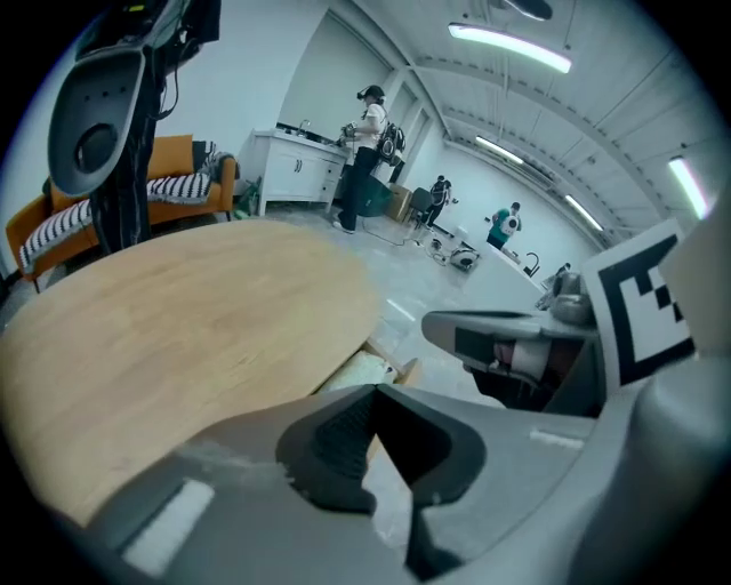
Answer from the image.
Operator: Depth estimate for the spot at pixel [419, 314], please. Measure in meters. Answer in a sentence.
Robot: Measured from the camera, the spot at pixel [419, 314] is 1.223 m away.
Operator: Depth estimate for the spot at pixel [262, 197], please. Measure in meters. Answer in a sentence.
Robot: Measured from the camera, the spot at pixel [262, 197] is 1.348 m away.
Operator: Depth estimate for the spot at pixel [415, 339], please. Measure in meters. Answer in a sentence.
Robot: Measured from the camera, the spot at pixel [415, 339] is 1.012 m away.
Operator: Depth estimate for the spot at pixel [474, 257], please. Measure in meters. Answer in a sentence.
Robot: Measured from the camera, the spot at pixel [474, 257] is 2.264 m away.
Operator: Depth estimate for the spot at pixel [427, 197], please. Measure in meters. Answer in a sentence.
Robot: Measured from the camera, the spot at pixel [427, 197] is 2.933 m away.
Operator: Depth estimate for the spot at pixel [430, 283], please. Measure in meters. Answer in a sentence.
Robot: Measured from the camera, the spot at pixel [430, 283] is 1.689 m away.
